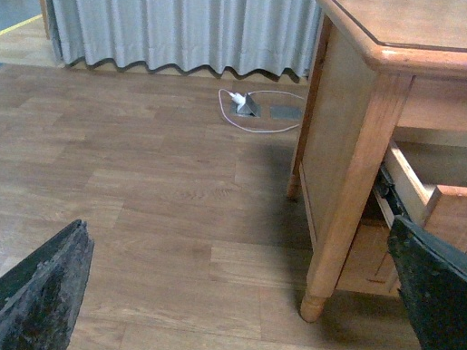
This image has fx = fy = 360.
How far does the camera sit from the table leg at pixel x=345, y=212 in cm?
I'd estimate 50.3 cm.
In order to align with the table leg at pixel x=345, y=212, should the arm translate left or right?
Right, no doubt.
